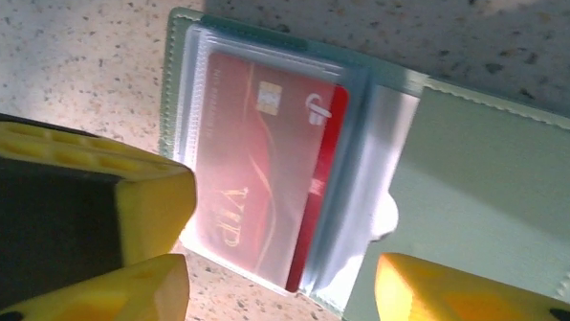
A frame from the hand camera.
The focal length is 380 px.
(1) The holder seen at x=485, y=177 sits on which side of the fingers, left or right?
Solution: right
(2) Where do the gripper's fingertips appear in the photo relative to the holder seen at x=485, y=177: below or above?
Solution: below
